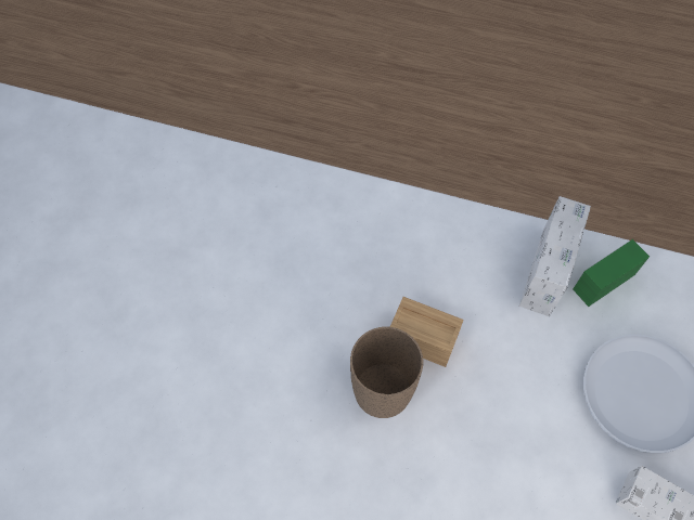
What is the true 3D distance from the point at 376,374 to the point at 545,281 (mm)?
272

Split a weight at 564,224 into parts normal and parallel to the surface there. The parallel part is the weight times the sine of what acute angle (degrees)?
0

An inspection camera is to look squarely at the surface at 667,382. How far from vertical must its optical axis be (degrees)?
0

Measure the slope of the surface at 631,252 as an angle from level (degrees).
0

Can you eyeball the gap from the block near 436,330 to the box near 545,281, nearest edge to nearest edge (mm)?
106

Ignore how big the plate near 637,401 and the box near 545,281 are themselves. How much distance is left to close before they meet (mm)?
81

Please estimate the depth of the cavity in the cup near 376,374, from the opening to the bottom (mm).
124

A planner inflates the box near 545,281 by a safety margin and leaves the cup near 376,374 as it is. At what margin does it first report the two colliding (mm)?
200

